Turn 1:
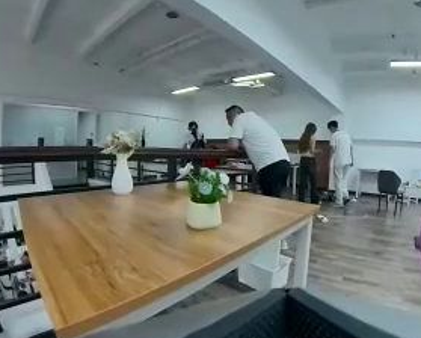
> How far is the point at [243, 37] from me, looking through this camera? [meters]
About 2.05 m from the camera.
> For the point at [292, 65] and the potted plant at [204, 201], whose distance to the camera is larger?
Farther: the point at [292, 65]
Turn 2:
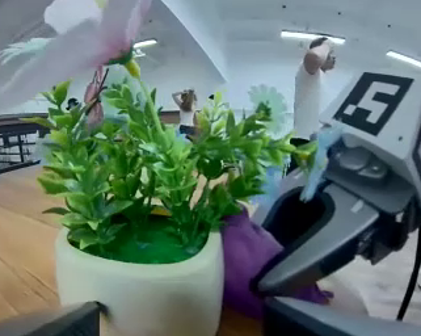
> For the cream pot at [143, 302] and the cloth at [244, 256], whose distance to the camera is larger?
The cloth is deeper.
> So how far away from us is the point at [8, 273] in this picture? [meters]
0.12 m from the camera.
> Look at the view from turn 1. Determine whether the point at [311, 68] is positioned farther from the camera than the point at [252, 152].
Yes
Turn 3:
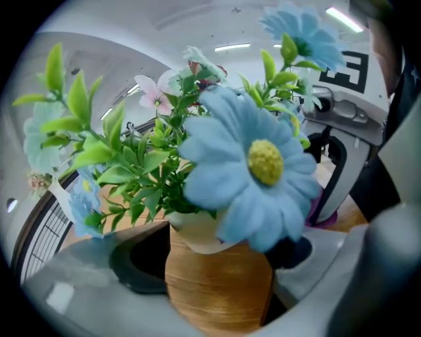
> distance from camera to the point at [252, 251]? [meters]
I'd estimate 0.09 m.
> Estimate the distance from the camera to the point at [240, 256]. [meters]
Roughly 0.09 m.
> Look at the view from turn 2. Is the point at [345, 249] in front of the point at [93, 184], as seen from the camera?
No
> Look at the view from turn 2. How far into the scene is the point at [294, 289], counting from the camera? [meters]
Approximately 0.12 m.
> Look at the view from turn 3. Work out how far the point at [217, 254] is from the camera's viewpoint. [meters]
Looks like 0.10 m.
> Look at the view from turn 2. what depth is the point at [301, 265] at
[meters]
Somewhere near 0.12 m.
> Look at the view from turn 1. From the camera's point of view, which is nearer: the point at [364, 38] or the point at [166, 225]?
The point at [166, 225] sits closer.
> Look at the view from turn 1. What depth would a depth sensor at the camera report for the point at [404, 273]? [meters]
Maybe 1.38 m.
